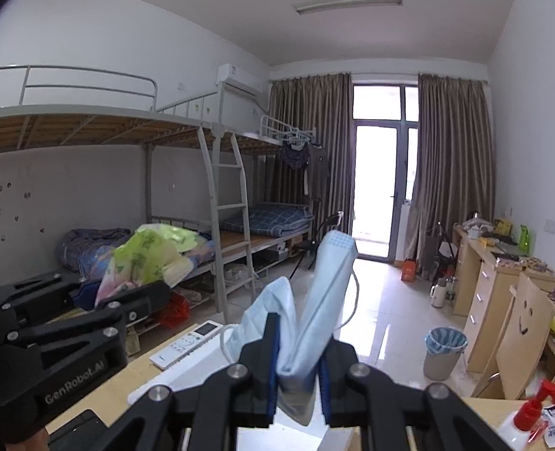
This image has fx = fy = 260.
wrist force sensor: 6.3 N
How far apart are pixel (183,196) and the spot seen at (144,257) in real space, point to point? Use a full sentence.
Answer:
Going straight from pixel (183,196) to the spot seen at (144,257) covers 287 centimetres.
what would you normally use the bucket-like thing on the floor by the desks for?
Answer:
throwing away trash
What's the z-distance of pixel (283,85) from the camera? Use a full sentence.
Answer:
From the look of it, pixel (283,85) is 376 centimetres from the camera.
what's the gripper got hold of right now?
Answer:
it's holding a light blue piece of soft material that looks like a disposable face mask.
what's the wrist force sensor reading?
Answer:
6.3 N
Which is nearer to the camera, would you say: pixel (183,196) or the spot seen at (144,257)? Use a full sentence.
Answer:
In this photo, of pixel (183,196) and the spot seen at (144,257), the one closer to the camera is the spot seen at (144,257).
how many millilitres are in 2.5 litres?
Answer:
2500 millilitres
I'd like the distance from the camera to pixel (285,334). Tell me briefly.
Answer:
Pixel (285,334) is at a depth of 10 centimetres.
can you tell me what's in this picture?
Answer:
it's a dorm-style room with metal bunk beds on the left, desks on the right, tall curtains by a glass door at the back, and a black gripper over a table in front.
